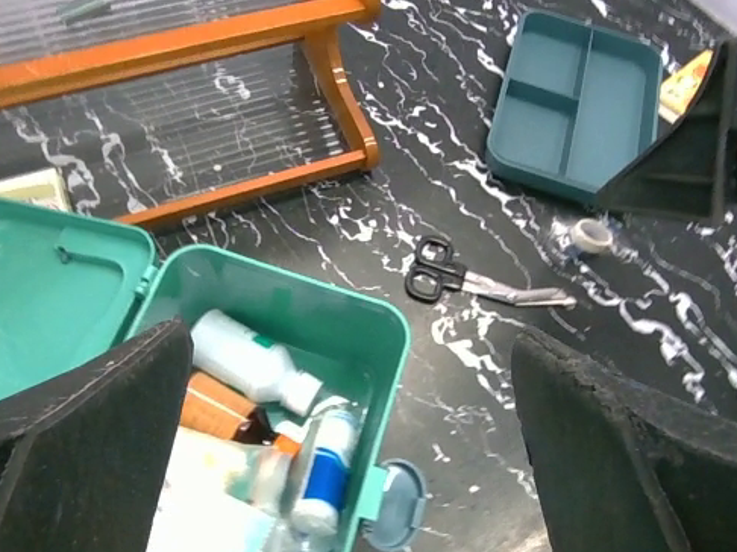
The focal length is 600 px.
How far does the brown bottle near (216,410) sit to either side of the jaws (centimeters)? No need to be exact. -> left 9
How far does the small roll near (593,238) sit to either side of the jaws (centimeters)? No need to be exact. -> right 21
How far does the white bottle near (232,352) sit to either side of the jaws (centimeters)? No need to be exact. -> left 8
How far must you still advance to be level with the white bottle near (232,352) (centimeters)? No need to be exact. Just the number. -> 14
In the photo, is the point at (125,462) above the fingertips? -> No.
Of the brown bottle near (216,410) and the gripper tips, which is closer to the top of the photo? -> The gripper tips.
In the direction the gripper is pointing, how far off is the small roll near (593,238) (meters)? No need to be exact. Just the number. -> 0.27
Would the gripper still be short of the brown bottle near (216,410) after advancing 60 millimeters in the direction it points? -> Yes.
